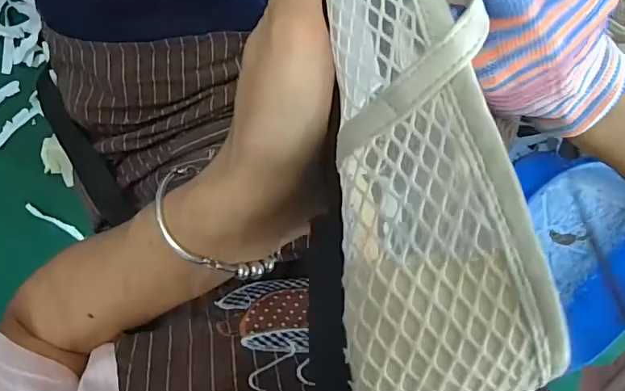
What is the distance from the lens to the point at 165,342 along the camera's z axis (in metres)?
0.224

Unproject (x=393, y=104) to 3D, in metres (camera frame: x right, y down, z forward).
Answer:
(0.023, -0.025, 0.135)

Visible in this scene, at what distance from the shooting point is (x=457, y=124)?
0.414ft

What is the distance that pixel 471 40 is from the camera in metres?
0.126

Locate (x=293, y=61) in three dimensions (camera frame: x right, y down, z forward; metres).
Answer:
(-0.005, -0.041, 0.149)

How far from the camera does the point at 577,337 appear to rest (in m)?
1.276

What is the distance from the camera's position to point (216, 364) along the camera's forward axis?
0.213m

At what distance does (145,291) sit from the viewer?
0.759ft

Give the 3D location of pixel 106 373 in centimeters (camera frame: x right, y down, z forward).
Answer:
(-9.4, 8.7, 21.0)

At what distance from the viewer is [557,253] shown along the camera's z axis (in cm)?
102.5

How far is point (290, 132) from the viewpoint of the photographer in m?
0.152

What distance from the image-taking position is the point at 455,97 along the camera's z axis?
128 mm
